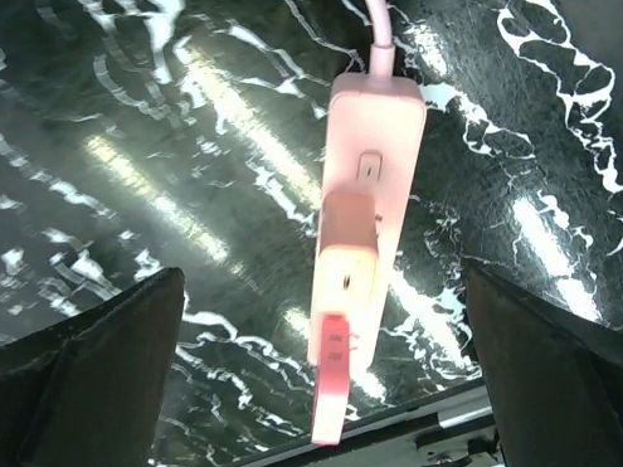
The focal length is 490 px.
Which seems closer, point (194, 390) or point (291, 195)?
point (291, 195)

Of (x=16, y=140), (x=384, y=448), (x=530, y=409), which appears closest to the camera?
(x=530, y=409)

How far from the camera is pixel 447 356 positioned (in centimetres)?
37.4

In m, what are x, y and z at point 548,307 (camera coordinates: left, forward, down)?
(-0.052, 0.107, 0.016)

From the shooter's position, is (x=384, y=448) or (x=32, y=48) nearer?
(x=32, y=48)

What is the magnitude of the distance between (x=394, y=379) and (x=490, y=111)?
0.774 feet

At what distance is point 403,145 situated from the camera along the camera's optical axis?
0.741 feet

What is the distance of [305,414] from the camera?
43.5cm

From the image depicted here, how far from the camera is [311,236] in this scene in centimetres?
30.2

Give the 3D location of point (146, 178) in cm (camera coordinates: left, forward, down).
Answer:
(9.3, 28.1, -3.1)

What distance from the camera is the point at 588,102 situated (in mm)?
236

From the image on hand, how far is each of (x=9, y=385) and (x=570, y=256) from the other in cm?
30.8

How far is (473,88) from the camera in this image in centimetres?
23.5

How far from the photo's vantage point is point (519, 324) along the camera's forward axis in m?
0.108

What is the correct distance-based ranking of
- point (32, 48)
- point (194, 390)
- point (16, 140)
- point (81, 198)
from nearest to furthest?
1. point (32, 48)
2. point (16, 140)
3. point (81, 198)
4. point (194, 390)

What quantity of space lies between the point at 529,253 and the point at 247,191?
0.177 metres

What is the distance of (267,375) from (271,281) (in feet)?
0.355

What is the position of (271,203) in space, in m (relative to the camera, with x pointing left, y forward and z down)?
(0.023, 0.287, -0.018)

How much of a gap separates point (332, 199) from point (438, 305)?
13.8 centimetres

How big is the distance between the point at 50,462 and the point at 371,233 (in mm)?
162

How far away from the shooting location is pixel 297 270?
0.321 metres

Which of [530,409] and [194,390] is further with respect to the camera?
[194,390]

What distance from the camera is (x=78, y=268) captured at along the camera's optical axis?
33.2cm
